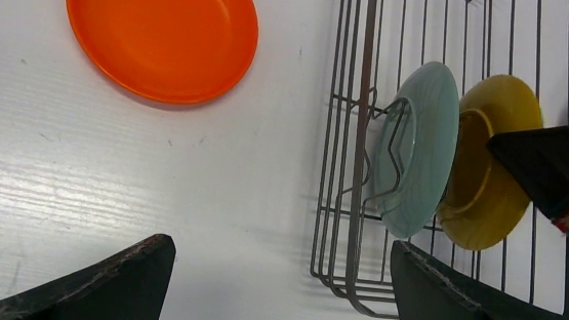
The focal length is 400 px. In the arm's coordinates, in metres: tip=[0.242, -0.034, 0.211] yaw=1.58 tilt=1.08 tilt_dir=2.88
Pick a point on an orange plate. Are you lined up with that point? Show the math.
Orange plate: pixel (163, 24)
Spot straight below the gripper: (180, 250)
Gap right in the picture ~ -0.024 m
Gap up in the picture ~ 0.186 m
Picture right, in the arm's axes = (cos(yaw), sin(yaw)) = (cos(1.58), sin(1.58)) = (-0.009, 1.000)
Picture up, in the arm's axes = (-sin(yaw), cos(yaw)) = (-1.000, -0.009)
Move = gap right * picture right + gap up * picture up = -0.024 * (-0.009, 1.000) + 0.186 * (-1.000, -0.009) = (-0.186, -0.026) m
New position = tip + move = (0.242, -0.034) + (-0.186, -0.026) = (0.056, -0.060) m
Distance to move = sqrt((-0.186)**2 + (-0.026)**2) = 0.188 m
Lined up (within 0.02 m)? 0.188 >= 0.02, so no
